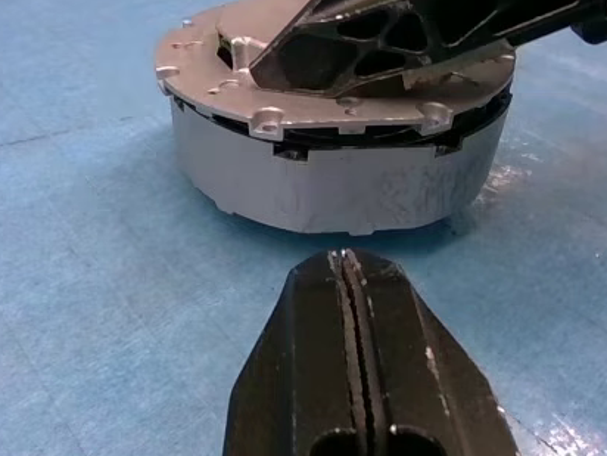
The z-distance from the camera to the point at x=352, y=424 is 0.063 m.
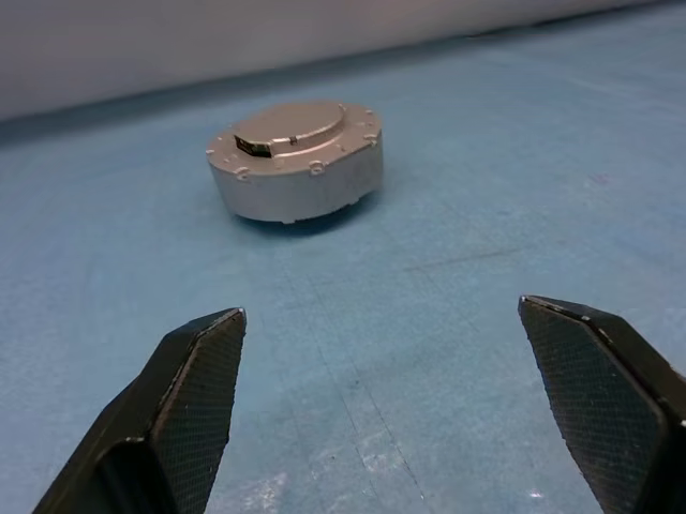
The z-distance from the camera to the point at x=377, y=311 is 0.185 m.
